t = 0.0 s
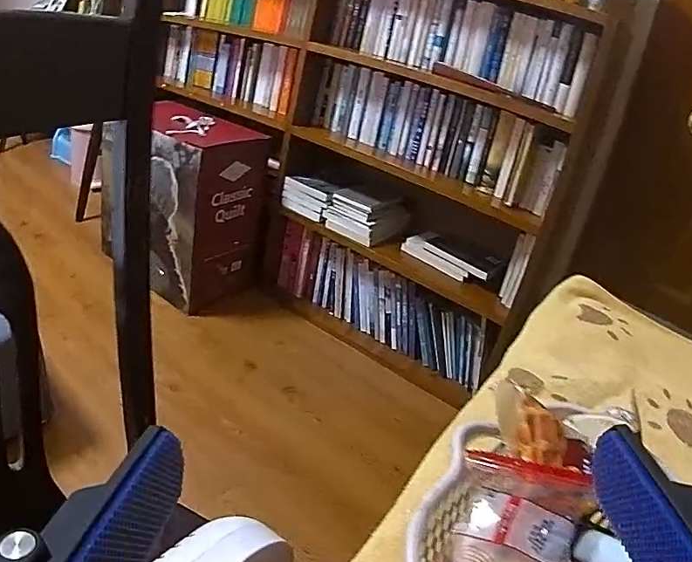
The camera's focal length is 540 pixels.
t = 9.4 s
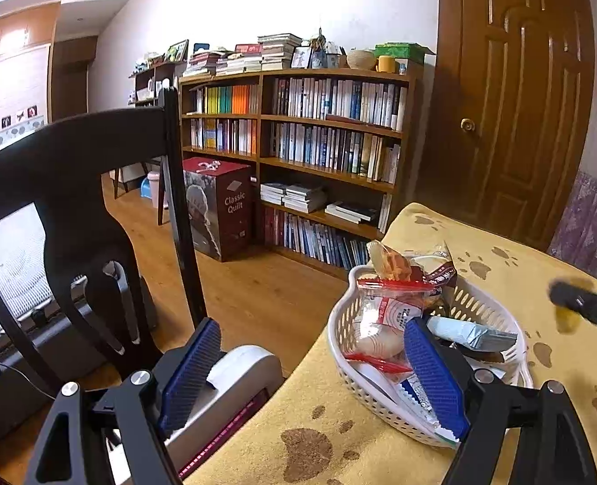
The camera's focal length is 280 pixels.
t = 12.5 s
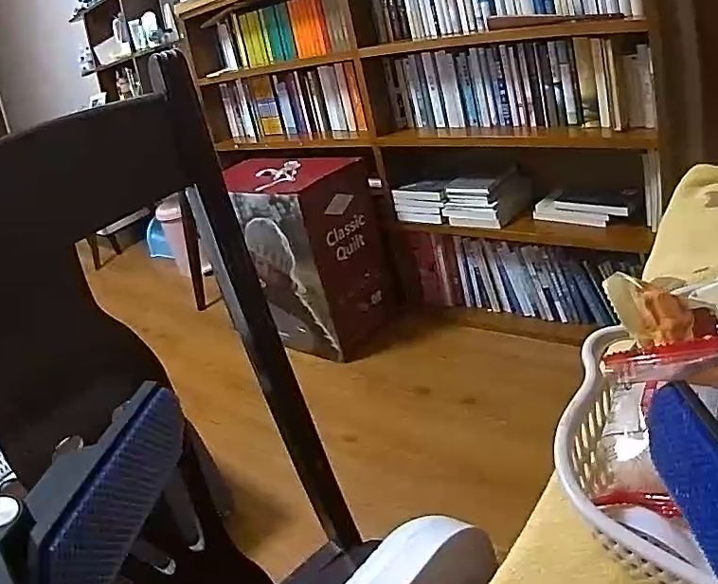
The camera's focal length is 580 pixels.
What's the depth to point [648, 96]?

1.11m

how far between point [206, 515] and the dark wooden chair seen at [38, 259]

0.28m

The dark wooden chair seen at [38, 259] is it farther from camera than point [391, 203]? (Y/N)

N

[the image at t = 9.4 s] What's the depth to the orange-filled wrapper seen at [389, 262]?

0.21m

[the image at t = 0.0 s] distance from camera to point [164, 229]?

1.57m

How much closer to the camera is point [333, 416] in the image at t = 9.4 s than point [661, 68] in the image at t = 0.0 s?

0.92m

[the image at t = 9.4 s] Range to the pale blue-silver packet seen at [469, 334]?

0.15m

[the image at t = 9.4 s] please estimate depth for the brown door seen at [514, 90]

0.84m

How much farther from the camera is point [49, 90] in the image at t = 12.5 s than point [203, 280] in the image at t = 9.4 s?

2.20m

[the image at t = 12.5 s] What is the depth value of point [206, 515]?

0.51m

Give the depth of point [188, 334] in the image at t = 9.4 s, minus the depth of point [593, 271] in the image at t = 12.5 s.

-0.29m

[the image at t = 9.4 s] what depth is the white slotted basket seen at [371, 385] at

0.14m

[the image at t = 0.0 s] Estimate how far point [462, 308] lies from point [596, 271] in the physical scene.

0.40m

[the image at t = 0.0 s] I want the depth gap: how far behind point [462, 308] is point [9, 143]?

1.14m

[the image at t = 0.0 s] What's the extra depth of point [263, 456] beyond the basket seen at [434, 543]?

1.04m

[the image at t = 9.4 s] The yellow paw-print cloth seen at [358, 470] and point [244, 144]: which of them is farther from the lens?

point [244, 144]

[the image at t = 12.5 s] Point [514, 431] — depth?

1.32m

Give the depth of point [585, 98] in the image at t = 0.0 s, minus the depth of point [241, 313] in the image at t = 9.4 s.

-0.23m

